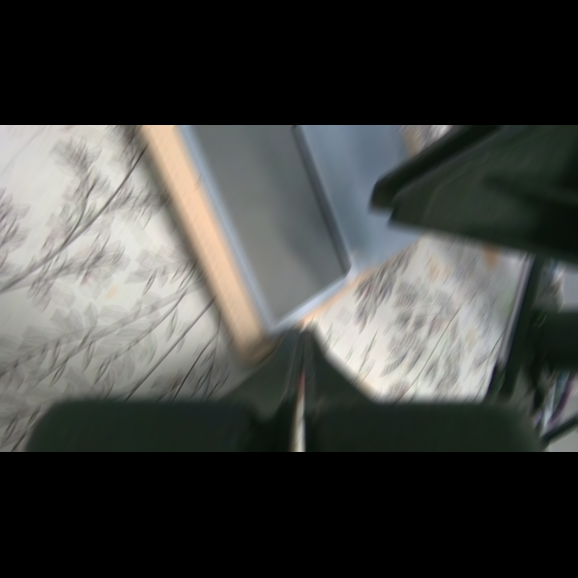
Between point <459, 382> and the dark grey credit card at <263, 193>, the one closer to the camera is the dark grey credit card at <263, 193>.
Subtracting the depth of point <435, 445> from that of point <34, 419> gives 0.066 metres.
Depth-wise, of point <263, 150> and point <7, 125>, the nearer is point <7, 125>.
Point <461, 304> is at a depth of 0.257 metres.
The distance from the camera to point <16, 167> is 0.100 metres.
